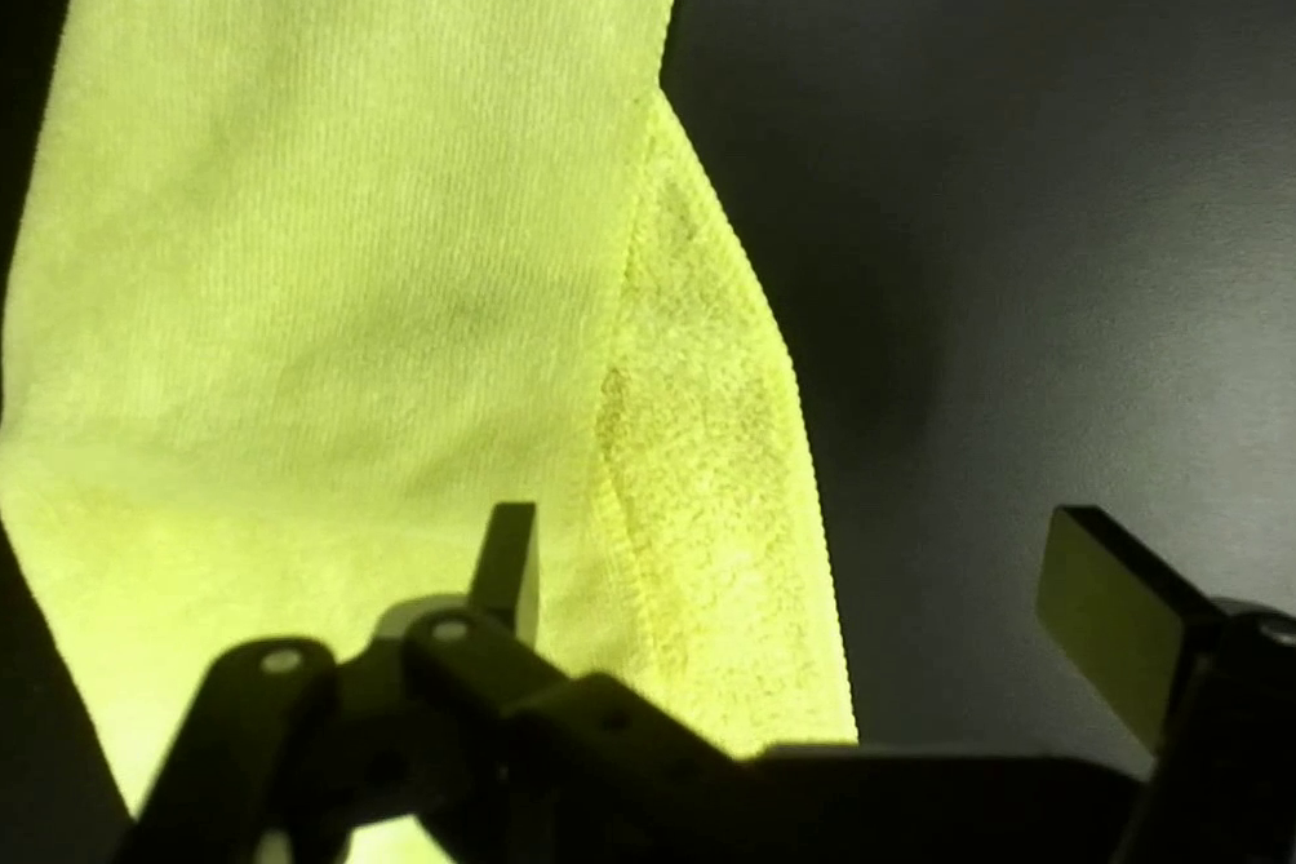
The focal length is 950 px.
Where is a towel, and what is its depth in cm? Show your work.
Location: (385, 306)
Edges: (3, 380), (770, 314)
Size in the image = √((770 - 3)² + (380 - 314)²) = 770 px
Real size ≈ 17.4 cm
Depth = focal length · real size / size in the image = 950 · 17.4 / 770 = 21.5 cm
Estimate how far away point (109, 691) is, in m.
0.248
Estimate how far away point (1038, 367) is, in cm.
21.1
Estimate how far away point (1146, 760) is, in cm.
22.9
